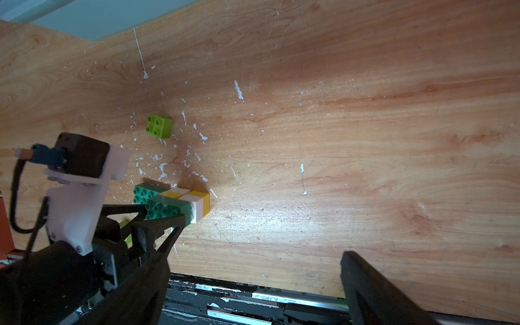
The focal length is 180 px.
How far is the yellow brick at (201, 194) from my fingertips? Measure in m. 0.219m
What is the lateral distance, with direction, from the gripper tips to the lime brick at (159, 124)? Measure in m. left by 0.155m
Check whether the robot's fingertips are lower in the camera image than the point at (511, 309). no
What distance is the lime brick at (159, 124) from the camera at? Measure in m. 0.294m
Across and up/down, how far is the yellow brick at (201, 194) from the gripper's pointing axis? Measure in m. left by 0.089m, then down by 0.094m
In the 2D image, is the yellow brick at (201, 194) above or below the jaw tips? above
